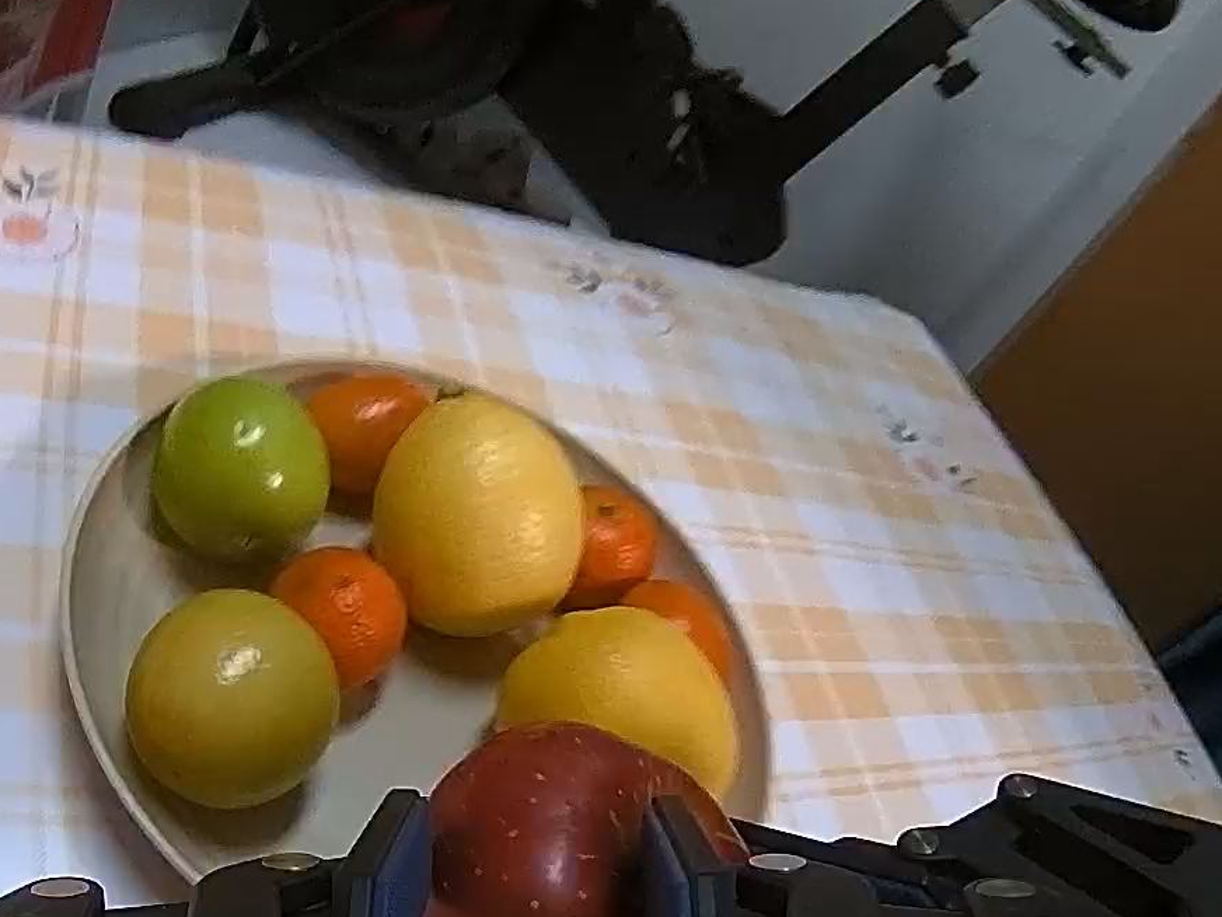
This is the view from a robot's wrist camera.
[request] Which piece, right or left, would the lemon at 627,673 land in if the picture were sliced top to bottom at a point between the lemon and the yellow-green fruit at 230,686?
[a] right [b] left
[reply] a
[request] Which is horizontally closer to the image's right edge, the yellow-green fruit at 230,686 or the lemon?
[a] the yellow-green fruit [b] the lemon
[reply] b
